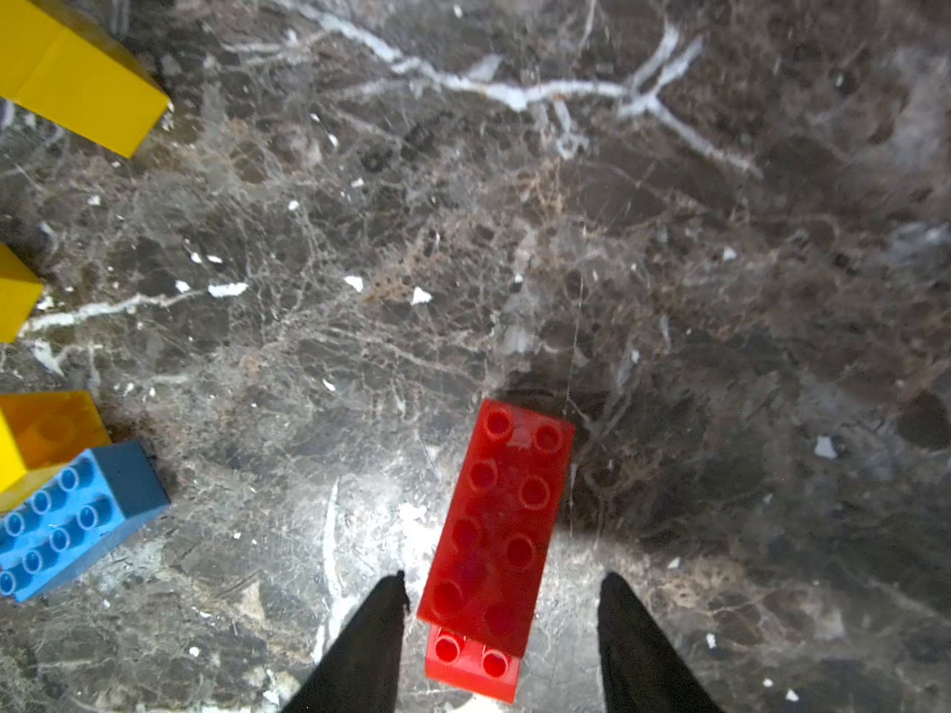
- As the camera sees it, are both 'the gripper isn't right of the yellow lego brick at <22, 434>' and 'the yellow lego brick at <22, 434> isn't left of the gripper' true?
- No
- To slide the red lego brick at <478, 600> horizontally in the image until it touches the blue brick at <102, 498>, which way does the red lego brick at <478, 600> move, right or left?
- Left
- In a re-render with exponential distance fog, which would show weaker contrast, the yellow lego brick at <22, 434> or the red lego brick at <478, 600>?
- The yellow lego brick
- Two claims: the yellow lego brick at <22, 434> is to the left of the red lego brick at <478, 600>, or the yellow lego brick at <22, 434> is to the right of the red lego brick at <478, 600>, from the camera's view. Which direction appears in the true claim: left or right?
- Left
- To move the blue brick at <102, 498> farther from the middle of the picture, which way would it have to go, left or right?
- Left
